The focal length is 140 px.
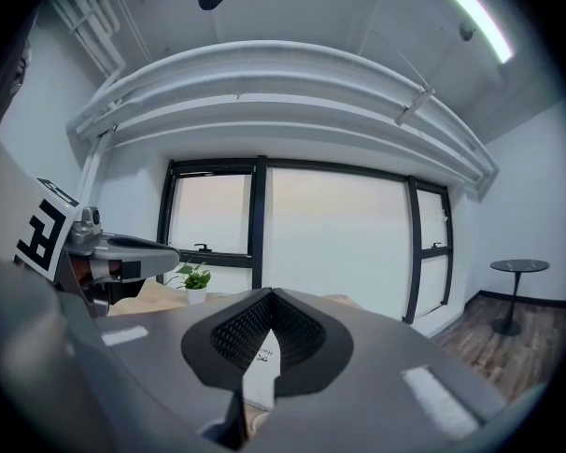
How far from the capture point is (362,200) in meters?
1.253

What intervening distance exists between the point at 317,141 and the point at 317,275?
3.468 ft

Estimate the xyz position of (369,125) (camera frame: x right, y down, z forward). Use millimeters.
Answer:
(735, -839, 926)

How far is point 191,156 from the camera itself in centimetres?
105.6

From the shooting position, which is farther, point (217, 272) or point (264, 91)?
point (217, 272)

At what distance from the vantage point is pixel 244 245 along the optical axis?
1128 millimetres

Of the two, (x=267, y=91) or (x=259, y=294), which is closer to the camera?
(x=259, y=294)

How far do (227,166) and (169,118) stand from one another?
2.201 ft

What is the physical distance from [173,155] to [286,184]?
1085 mm

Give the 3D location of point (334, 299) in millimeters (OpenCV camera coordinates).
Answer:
(289, 406, 718)

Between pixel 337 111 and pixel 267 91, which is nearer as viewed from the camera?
pixel 267 91

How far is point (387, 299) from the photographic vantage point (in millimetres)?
1189

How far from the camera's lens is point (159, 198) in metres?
1.005

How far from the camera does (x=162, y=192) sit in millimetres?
1033

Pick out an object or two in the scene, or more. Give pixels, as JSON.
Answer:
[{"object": "bag", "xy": [261, 366]}]

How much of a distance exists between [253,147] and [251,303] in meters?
1.146

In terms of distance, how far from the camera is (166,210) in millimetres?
1064

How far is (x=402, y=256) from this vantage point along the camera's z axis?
1.239 meters
